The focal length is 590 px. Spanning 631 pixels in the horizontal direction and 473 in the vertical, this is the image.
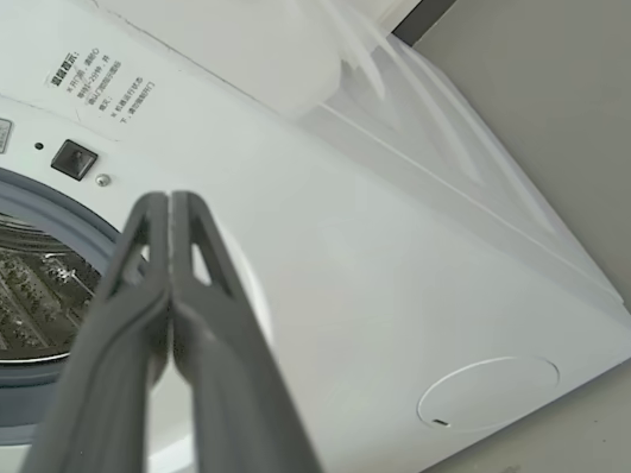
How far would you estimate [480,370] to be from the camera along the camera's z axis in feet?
1.711

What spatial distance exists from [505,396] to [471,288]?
0.155 metres

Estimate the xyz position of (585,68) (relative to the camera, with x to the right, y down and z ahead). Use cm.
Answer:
(29.5, -19.1, 72.9)

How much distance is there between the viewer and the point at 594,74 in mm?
715

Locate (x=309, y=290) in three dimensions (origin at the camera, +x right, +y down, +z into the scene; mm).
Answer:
(-6, 36, 418)

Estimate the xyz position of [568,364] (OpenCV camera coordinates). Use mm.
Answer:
(194, 99, 538)

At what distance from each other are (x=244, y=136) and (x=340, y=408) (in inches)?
11.55

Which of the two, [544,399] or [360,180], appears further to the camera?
[544,399]

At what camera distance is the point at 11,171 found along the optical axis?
1.079ft

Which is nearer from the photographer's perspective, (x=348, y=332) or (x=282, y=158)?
(x=282, y=158)

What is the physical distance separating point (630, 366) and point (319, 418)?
261mm

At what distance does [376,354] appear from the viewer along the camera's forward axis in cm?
48.3

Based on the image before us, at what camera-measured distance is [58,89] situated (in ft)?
0.907

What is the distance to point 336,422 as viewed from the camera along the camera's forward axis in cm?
54.5

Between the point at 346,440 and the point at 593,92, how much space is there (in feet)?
1.499

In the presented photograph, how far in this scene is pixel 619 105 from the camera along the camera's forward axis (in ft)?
2.224

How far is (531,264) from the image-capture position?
18.00 inches

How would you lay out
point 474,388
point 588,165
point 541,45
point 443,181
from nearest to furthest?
1. point 443,181
2. point 474,388
3. point 588,165
4. point 541,45

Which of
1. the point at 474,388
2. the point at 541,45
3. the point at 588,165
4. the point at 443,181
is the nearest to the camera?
the point at 443,181

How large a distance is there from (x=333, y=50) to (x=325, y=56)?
0.154 ft

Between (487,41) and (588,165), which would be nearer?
(588,165)

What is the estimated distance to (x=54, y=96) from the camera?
279mm

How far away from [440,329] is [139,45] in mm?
310
